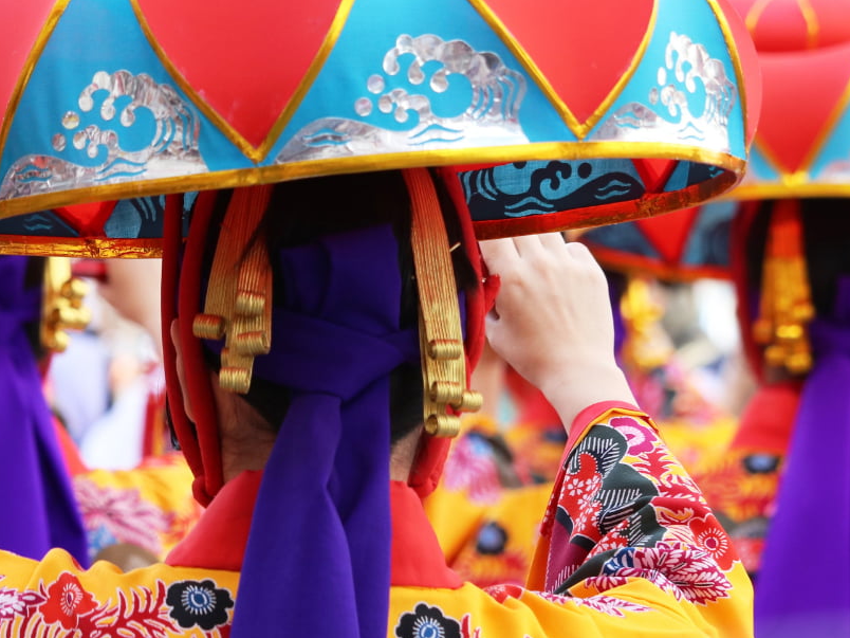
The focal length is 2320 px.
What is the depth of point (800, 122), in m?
2.240
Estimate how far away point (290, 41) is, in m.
1.310
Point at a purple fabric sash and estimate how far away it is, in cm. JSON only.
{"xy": [4, 426], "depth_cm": 199.1}
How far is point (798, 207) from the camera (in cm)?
235.8
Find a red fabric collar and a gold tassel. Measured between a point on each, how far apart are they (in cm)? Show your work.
Red fabric collar: pixel (237, 516), depth ≈ 140.5 cm
Gold tassel: pixel (436, 312), depth ≈ 139.6 cm
Offset in the image plane ≈ 17.3 cm
Depth offset = 140.5 - 139.6 = 0.9 cm
Total distance = √(offset in the image plane² + depth offset²) = √(17.3² + 0.9²) = 17.3 cm
